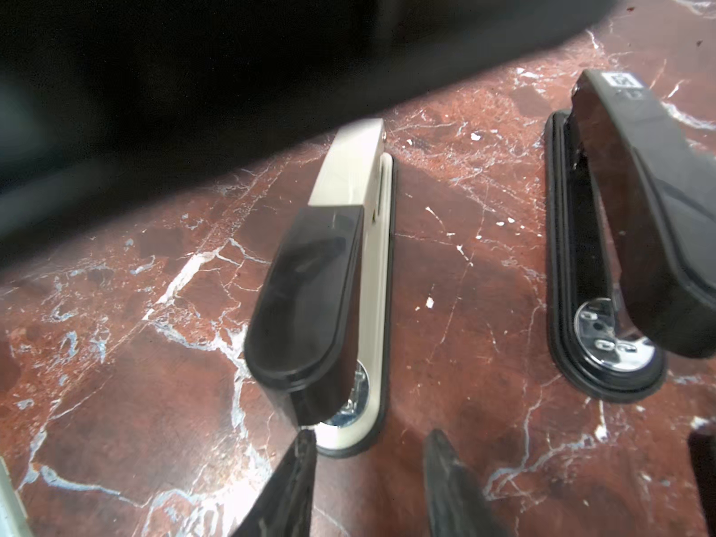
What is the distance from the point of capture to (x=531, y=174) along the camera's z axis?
6.95 inches

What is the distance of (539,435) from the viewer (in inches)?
4.65

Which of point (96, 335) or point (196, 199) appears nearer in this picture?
point (96, 335)

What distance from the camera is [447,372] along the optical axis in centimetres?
13.4

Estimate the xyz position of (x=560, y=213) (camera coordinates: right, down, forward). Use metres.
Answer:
(0.103, -0.026, 0.152)

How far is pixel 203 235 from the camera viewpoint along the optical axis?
19.4cm

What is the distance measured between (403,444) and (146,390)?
0.421 ft

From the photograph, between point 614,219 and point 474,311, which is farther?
point 474,311

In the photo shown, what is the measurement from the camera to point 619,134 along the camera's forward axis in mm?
119

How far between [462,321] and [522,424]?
0.046 metres

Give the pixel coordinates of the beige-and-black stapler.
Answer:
[327,289]

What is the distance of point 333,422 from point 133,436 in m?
0.098

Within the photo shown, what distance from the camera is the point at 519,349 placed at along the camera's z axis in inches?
5.27

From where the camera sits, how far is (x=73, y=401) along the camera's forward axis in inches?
6.17

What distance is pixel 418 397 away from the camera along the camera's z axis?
131 mm

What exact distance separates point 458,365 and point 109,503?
16.1 centimetres

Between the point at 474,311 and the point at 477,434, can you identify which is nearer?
the point at 477,434

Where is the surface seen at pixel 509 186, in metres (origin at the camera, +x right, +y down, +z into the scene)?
(0.088, -0.044, 0.175)
